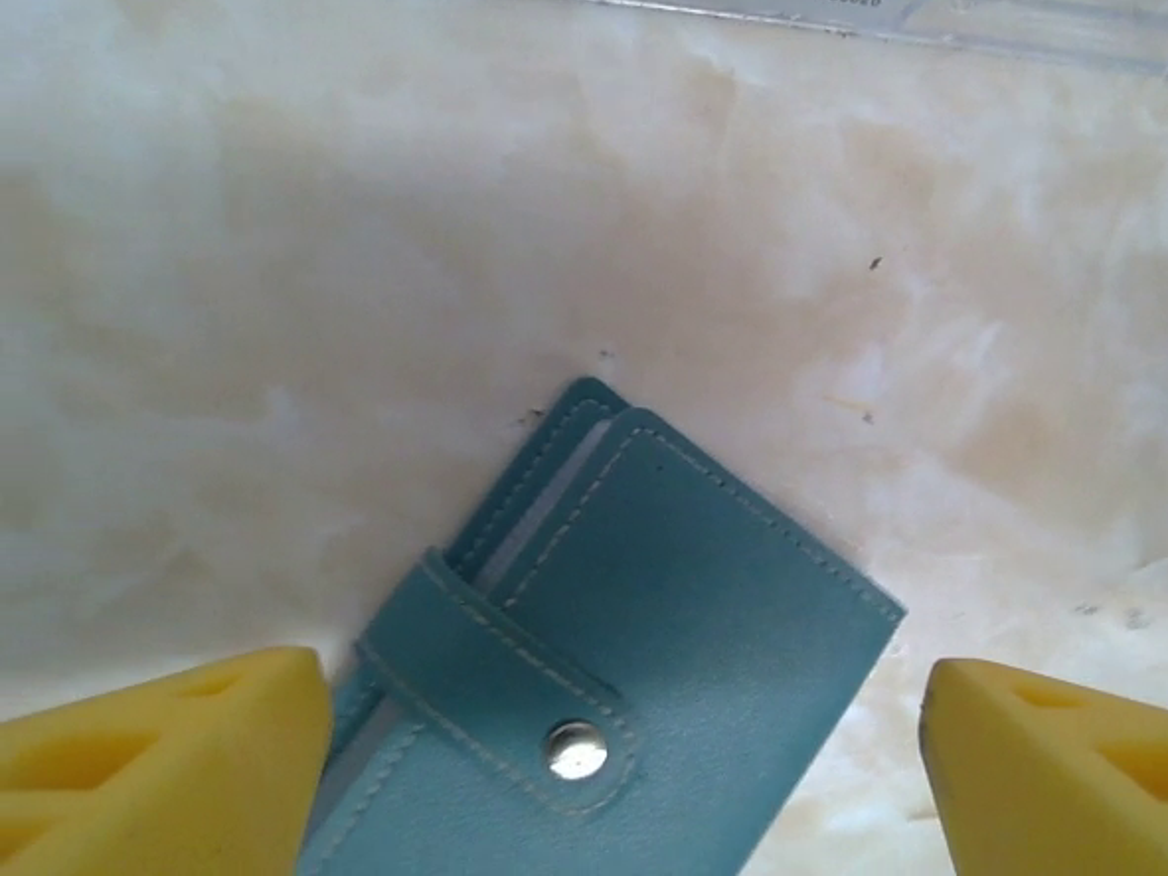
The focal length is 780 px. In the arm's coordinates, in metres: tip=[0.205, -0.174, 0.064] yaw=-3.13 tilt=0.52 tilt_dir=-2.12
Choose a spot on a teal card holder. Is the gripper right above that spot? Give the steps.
Teal card holder: pixel (653, 659)
Spot straight below the gripper: (562, 614)
Gap right in the picture ≈ 0.016 m
Gap up in the picture ≈ -0.008 m
Picture right, in the arm's axes = (cos(yaw), sin(yaw)) = (cos(-3.13), sin(-3.13)) = (-1.000, -0.012)
Picture up, in the arm's axes = (-sin(yaw), cos(yaw)) = (0.012, -1.000)
Move = gap right · picture right + gap up · picture up = 0.016 · (-1.000, -0.012) + (-0.008) · (0.012, -1.000) = (-0.016, 0.008) m
New position = tip + move = (0.205, -0.174) + (-0.016, 0.008) = (0.189, -0.166) m
Length of the move = √((-0.016)² + 0.008²) = 0.018 m
Lined up (within 0.02 m)? 0.018 < 0.02, so yes
